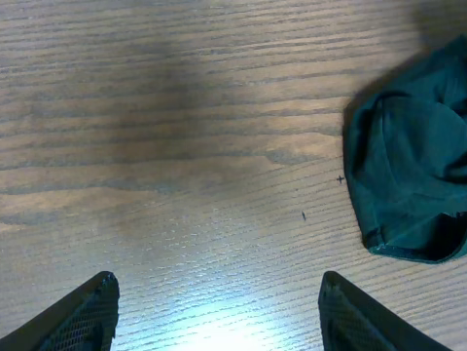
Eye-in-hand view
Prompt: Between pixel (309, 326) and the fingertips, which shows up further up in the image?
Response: the fingertips

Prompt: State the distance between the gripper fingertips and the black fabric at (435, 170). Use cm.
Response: 18.1 cm

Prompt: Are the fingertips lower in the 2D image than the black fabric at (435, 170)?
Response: yes

